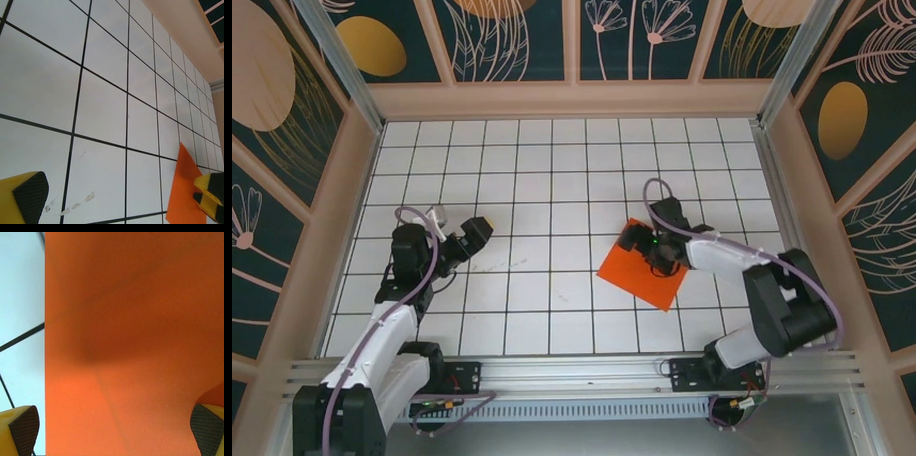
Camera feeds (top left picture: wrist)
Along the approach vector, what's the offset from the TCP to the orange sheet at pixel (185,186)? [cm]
23.6 centimeters
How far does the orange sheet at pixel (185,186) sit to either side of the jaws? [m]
right: 0.118 meters
